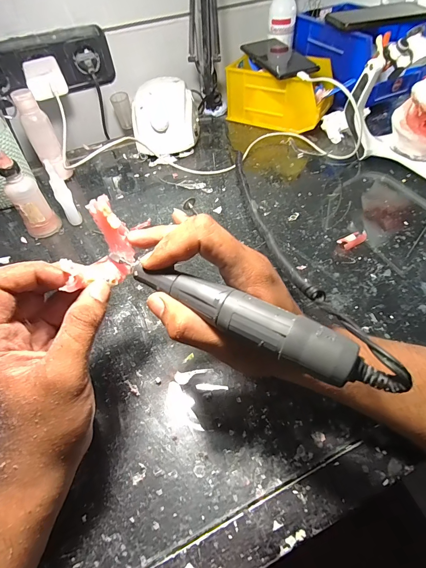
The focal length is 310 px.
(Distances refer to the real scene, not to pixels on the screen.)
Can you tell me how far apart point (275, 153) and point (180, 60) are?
0.268m

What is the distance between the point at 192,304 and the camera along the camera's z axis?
0.608ft

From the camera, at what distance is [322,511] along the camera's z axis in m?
0.219

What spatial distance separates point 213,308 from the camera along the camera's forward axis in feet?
0.580

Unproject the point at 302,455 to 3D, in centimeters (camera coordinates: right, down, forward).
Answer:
(7.0, 13.5, 24.1)

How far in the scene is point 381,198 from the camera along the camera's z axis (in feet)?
1.624

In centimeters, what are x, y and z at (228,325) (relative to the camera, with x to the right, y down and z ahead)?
(0.9, 2.4, 17.3)

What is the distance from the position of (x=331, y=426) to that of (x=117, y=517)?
17.7 centimetres

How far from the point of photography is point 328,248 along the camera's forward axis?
0.373m

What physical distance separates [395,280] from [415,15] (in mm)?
514

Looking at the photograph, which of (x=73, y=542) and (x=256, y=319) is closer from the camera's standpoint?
(x=256, y=319)

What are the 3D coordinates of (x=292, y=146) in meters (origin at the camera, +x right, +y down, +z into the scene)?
(0.133, -0.231, 0.516)

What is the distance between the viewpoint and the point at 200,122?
0.538 m

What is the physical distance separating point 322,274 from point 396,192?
0.781 feet

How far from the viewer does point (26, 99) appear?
0.408 meters

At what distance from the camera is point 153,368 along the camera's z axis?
0.953 feet

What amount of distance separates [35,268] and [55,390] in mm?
75

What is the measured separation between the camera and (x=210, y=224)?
177 millimetres

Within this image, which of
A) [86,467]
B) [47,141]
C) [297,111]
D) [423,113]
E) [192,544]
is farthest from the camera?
[297,111]

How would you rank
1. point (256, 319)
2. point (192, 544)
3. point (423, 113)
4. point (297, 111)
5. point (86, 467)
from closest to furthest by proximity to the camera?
point (256, 319) < point (192, 544) < point (86, 467) < point (423, 113) < point (297, 111)

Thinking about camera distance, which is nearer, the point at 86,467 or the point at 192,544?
the point at 192,544

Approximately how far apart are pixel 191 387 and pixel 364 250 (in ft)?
0.847
